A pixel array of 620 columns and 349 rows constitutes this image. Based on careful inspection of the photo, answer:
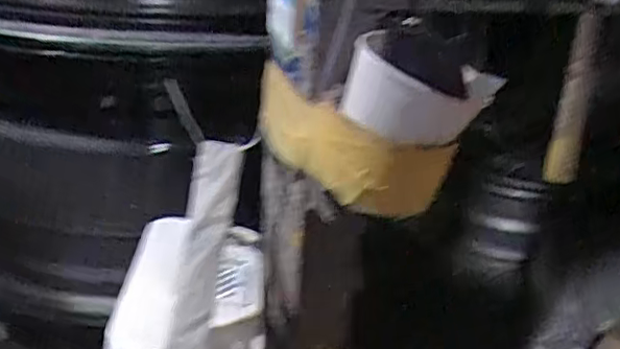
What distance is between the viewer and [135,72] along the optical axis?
566 mm

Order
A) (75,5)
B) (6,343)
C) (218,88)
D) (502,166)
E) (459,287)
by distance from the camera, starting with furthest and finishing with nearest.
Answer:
1. (459,287)
2. (502,166)
3. (6,343)
4. (218,88)
5. (75,5)

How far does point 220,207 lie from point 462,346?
3.077ft

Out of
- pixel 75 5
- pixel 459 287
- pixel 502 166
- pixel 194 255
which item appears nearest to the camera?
pixel 194 255

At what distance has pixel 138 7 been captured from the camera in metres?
0.54

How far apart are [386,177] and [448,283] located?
2.655 feet

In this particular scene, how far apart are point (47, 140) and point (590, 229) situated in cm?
95.6

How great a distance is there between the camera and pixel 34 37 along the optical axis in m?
0.54

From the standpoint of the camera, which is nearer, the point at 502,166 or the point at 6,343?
the point at 6,343

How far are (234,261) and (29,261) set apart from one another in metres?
0.28

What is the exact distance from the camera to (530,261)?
3.814ft

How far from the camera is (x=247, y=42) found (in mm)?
593

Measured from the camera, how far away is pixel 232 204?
1.426ft

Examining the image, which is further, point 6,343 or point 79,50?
point 6,343

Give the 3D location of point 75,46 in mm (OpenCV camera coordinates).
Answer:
(-199, -109, 540)

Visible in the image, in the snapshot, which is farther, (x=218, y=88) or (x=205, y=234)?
(x=218, y=88)

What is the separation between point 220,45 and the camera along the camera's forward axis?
57.7 cm

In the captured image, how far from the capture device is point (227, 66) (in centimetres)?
59.1

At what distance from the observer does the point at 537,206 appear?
1.07m

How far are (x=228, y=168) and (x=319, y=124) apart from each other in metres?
0.08

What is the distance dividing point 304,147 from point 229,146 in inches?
3.03

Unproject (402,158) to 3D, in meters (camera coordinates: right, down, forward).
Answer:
(0.052, -0.009, 0.357)

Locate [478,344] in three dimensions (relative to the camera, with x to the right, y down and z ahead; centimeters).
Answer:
(33.2, 33.4, 124.9)
